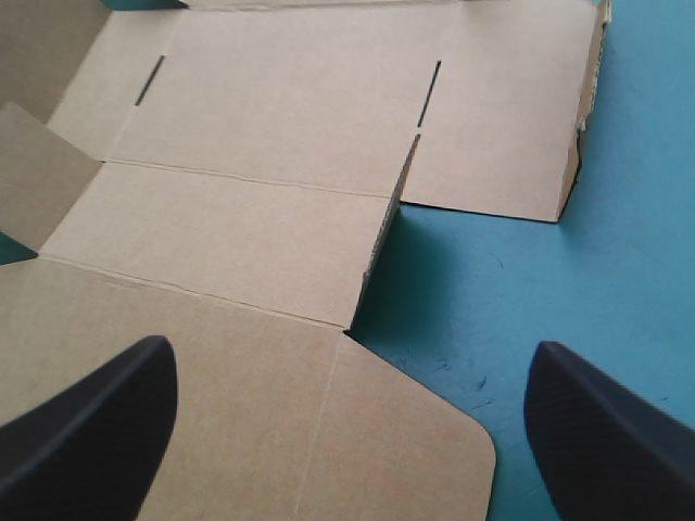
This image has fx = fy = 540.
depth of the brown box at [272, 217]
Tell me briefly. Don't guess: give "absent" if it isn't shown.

15.5 inches from the camera.

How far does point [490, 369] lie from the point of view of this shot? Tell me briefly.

Somewhere near 11.9 inches.

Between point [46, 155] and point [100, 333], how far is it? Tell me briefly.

Estimated: 6.2 inches.

